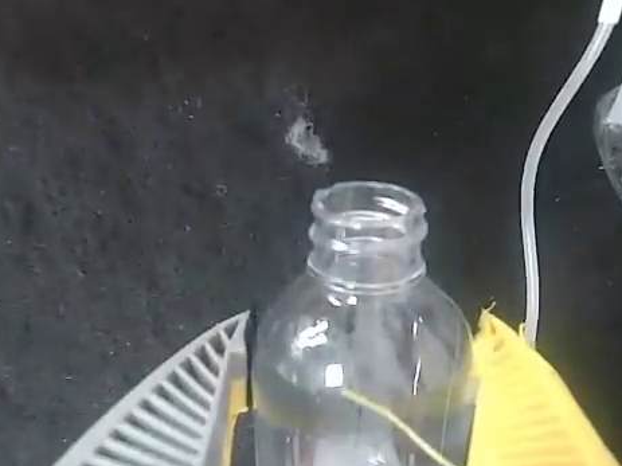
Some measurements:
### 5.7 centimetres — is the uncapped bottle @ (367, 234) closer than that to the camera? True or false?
False.

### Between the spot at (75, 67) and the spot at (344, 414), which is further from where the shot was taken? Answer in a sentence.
I think the spot at (75, 67).

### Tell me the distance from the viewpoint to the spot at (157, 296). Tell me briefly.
About 20.2 centimetres.

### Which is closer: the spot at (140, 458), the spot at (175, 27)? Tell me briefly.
the spot at (140, 458)

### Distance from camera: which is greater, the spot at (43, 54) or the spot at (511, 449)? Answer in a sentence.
That would be the spot at (43, 54).

